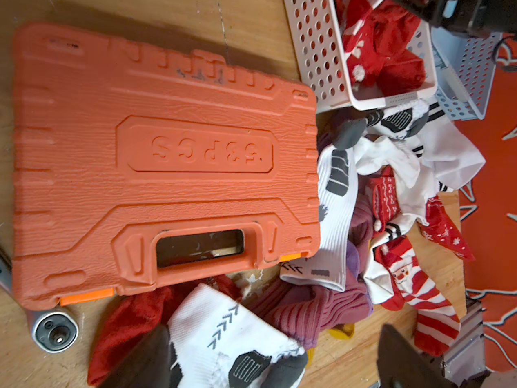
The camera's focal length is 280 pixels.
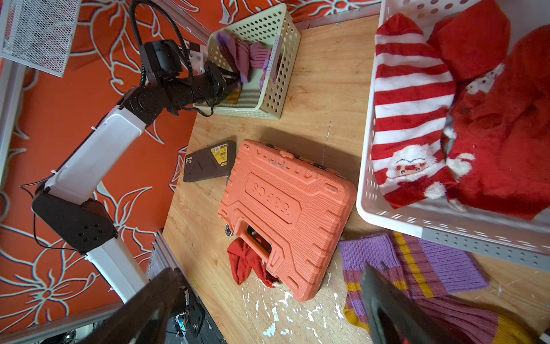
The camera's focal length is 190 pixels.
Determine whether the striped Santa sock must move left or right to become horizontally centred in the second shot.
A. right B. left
B
